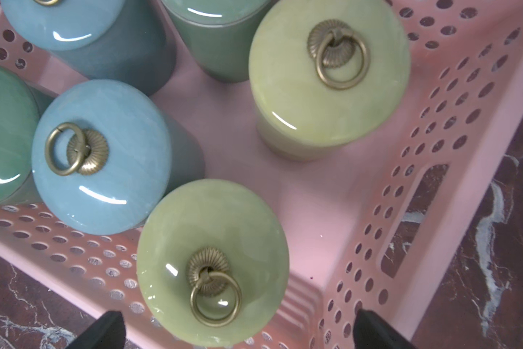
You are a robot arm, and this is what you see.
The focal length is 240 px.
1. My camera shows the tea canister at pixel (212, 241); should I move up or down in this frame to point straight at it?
up
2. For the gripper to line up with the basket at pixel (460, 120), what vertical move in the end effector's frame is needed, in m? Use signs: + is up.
+0.056
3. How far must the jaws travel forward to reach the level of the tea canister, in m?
0.032
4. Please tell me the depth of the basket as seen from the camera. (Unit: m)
0.140
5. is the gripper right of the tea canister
yes
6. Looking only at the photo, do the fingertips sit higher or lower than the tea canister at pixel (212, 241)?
lower
